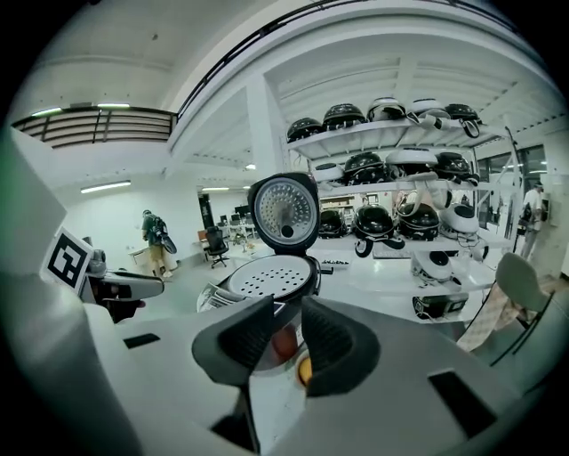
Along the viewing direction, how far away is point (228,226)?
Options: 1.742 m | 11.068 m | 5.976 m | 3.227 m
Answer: 5.976 m
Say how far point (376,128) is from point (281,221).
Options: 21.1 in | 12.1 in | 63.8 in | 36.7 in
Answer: 36.7 in
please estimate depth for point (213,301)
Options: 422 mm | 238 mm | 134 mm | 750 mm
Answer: 238 mm
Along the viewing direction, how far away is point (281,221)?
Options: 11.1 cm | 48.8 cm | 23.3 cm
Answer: 48.8 cm
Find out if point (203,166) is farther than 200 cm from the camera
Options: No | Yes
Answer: Yes
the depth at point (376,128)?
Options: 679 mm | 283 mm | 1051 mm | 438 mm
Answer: 679 mm
